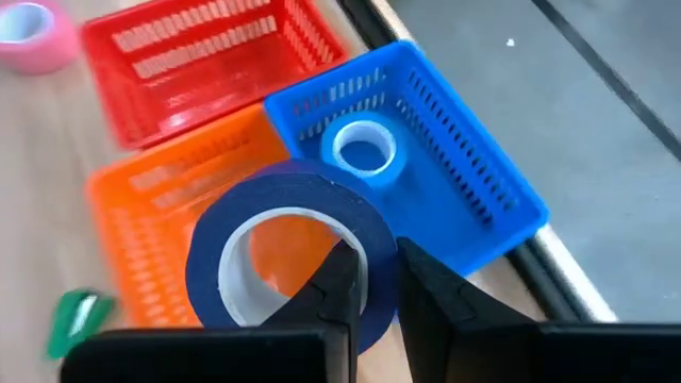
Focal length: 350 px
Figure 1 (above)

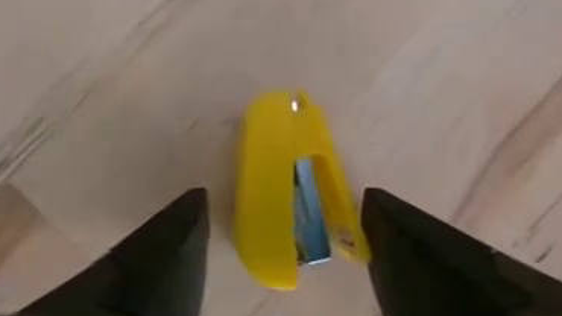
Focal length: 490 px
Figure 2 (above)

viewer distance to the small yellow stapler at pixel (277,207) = 9 cm
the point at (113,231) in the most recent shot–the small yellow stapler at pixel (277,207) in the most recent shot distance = 4 cm
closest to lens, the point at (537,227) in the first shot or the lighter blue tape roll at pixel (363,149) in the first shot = the point at (537,227) in the first shot
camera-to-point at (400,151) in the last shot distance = 12 cm
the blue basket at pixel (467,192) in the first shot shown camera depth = 25 cm
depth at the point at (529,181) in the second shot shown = 12 cm
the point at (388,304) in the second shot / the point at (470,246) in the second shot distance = 2 cm
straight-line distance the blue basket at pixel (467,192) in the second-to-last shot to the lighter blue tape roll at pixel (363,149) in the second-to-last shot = 8 cm
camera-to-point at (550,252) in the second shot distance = 12 cm
